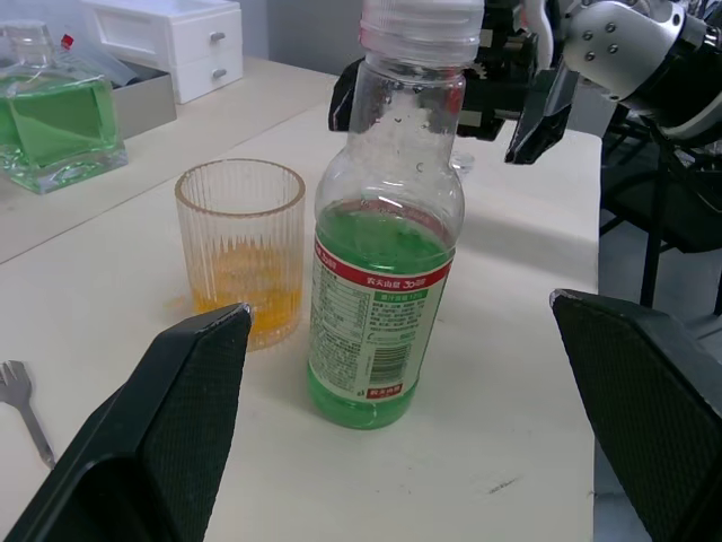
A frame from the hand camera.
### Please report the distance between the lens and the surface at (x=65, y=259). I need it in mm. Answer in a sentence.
Looking through the camera, the surface at (x=65, y=259) is about 337 mm away.

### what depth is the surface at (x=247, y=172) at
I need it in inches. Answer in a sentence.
The distance between the lens and the surface at (x=247, y=172) is 10.5 in.

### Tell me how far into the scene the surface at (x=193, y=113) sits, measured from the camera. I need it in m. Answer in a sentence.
The estimated depth of the surface at (x=193, y=113) from the camera is 0.578 m.

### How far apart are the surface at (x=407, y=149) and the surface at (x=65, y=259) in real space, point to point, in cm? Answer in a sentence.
A string stretched from the surface at (x=407, y=149) to the surface at (x=65, y=259) would measure 29.6 cm.

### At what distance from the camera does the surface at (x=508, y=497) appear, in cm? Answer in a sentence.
Relative to the camera, the surface at (x=508, y=497) sits at a depth of 22.0 cm.

